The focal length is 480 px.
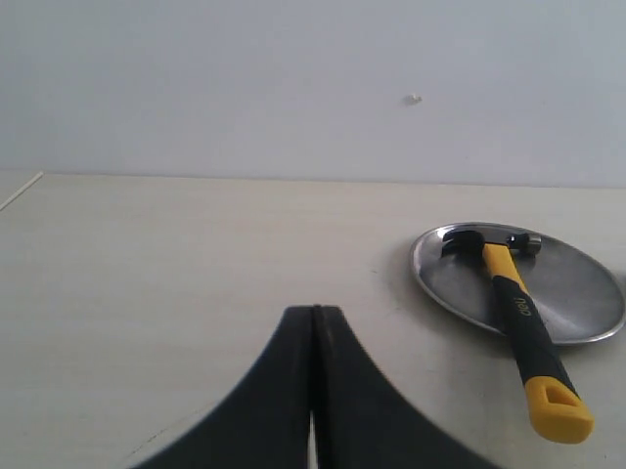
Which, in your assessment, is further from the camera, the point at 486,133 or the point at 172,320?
the point at 486,133

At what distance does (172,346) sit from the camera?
0.391 meters

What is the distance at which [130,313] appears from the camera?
16.76 inches

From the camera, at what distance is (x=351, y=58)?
607 millimetres

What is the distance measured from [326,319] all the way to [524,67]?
61.3 cm

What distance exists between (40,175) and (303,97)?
384 mm

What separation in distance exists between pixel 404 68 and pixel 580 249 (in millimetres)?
301

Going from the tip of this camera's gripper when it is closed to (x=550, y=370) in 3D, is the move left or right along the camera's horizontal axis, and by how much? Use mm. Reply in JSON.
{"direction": "right", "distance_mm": 142}

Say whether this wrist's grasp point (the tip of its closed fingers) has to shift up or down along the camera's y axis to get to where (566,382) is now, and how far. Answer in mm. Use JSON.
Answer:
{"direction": "down", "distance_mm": 68}

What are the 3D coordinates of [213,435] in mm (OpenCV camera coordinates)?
(-13, 30, 65)

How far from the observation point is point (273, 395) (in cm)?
7.7

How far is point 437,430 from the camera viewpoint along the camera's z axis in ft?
0.226

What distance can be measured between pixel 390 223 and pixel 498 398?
26.8cm

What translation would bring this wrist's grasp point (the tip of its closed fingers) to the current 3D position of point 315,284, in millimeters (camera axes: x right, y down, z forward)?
(2, 39, 351)

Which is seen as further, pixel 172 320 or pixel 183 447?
pixel 172 320

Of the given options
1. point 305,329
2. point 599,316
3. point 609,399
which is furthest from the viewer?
point 599,316

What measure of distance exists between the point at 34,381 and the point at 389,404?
36.4cm

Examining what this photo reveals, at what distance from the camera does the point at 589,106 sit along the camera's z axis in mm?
648

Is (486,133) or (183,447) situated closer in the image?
(183,447)

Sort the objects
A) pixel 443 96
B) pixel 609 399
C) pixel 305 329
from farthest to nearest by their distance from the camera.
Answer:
pixel 443 96, pixel 609 399, pixel 305 329

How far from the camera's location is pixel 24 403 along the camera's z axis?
33.8cm

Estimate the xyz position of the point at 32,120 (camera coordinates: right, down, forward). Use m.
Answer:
(-0.371, -0.123, 0.647)

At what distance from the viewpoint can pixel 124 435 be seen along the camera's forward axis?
0.318m

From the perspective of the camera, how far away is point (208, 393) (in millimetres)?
350

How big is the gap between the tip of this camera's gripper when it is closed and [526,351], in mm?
251

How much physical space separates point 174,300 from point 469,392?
262 millimetres

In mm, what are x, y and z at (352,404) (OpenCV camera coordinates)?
(6, 30, 75)
